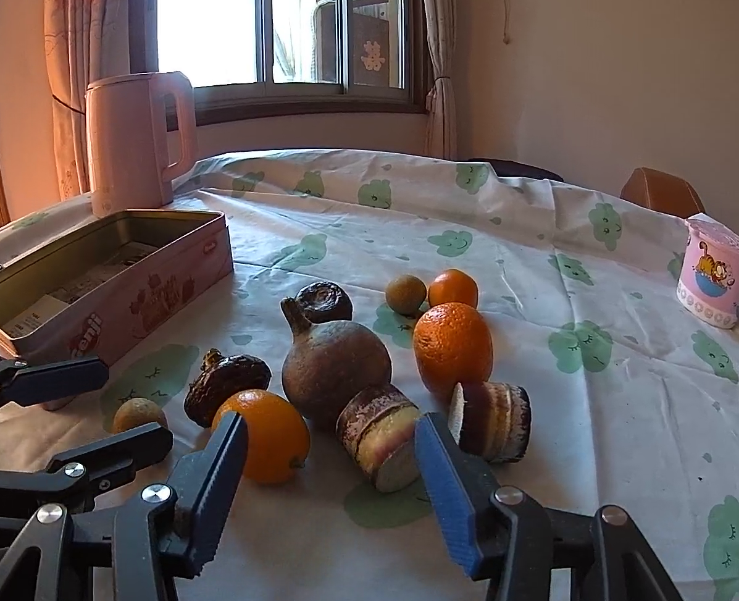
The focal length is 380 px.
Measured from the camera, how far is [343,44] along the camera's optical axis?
164.2 cm

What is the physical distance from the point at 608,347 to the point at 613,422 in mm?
72

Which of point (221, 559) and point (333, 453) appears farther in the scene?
point (333, 453)

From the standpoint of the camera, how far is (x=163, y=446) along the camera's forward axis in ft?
0.421

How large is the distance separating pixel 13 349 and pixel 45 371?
4.1cm

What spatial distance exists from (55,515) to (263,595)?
0.244 ft

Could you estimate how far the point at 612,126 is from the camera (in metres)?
1.812

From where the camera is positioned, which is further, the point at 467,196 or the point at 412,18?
the point at 412,18

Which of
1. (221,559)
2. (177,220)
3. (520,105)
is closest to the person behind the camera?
(221,559)

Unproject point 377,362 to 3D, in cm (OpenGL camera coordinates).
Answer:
(0.3, -2.4, -14.9)

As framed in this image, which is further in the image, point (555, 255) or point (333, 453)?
point (555, 255)

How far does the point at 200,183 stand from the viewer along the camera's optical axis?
532 millimetres

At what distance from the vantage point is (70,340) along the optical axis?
159mm

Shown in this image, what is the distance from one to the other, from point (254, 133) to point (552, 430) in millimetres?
1535

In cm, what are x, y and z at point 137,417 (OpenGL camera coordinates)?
(-9.6, -4.9, -13.2)

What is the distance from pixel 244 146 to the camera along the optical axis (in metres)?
1.372

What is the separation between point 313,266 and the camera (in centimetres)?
31.0

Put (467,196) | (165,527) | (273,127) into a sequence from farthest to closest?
(273,127), (467,196), (165,527)

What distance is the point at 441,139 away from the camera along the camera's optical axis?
224.5 centimetres

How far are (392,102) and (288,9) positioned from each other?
825 mm

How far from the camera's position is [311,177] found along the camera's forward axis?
48.6 cm

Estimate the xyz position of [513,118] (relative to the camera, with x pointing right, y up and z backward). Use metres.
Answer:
(0.985, 1.211, -2.195)

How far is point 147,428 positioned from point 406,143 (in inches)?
91.72
